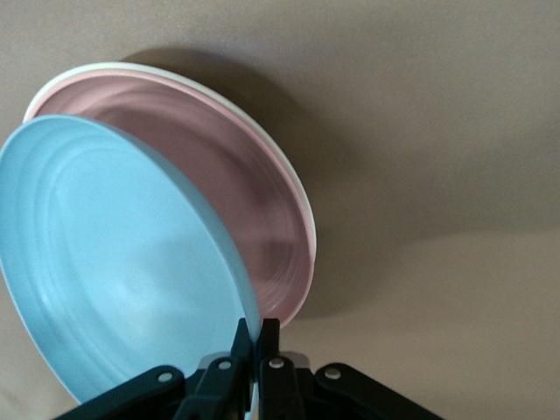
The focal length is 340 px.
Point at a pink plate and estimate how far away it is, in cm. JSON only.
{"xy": [254, 210], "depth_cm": 19.9}
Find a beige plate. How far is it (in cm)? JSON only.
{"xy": [297, 182], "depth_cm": 16.7}
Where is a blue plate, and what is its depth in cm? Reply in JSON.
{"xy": [114, 262], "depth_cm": 18.4}
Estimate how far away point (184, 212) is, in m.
0.15
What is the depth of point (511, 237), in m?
0.18
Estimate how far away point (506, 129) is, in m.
0.15
